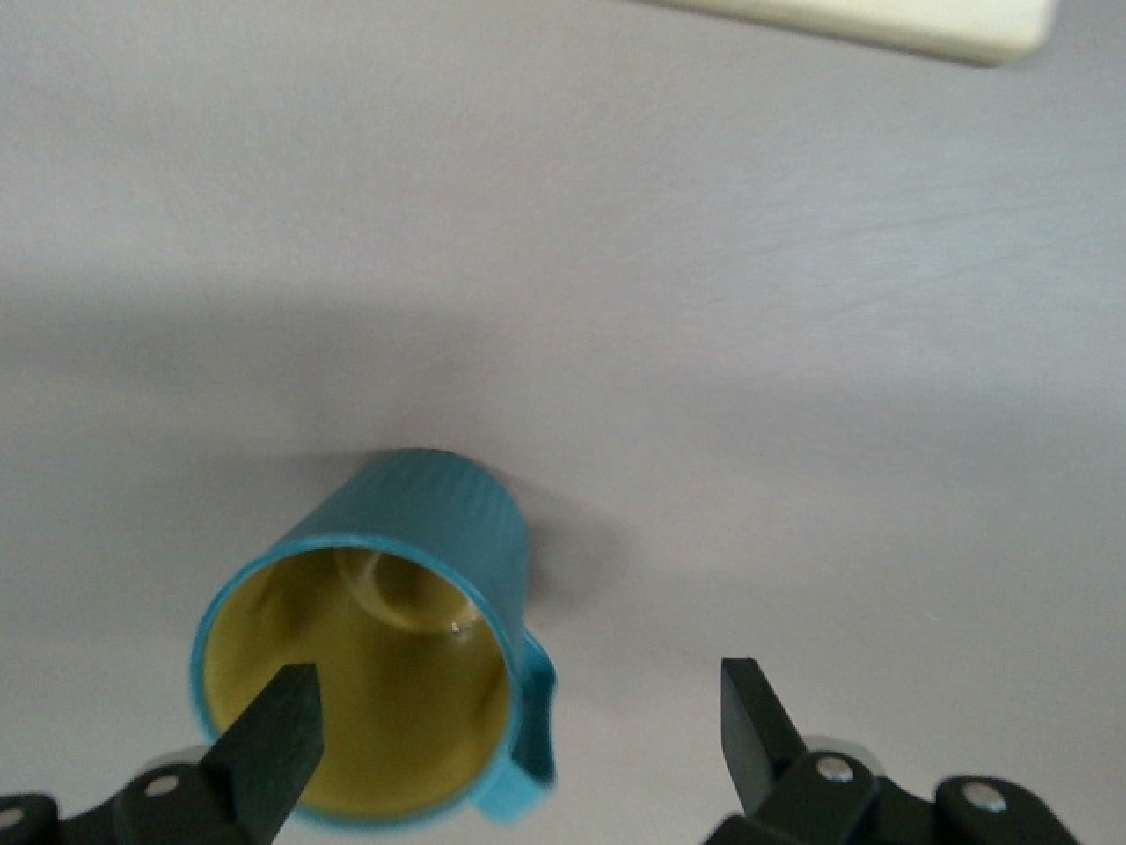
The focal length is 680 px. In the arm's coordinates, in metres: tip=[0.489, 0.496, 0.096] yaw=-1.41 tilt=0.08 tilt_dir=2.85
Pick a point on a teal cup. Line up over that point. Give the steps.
Teal cup: pixel (421, 527)
Spot straight below the gripper: (530, 625)
Error right in the image ≈ -0.029 m
Error up in the image ≈ 0.029 m
Image right, in the arm's axes = (cos(yaw), sin(yaw)) = (cos(-1.41), sin(-1.41)) = (0.160, -0.987)
Image up, in the arm's axes = (-sin(yaw), cos(yaw)) = (0.987, 0.160)
Move = error right · image right + error up · image up = -0.029 · (0.160, -0.987) + 0.029 · (0.987, 0.160) = (0.024, 0.033) m
Target = tip + move = (0.489, 0.496) + (0.024, 0.033) = (0.513, 0.529) m
Length of the move = √(0.024² + 0.033²) = 0.041 m
Lined up to begin with (within 0.02 m)? 0.041 ≥ 0.02, so no
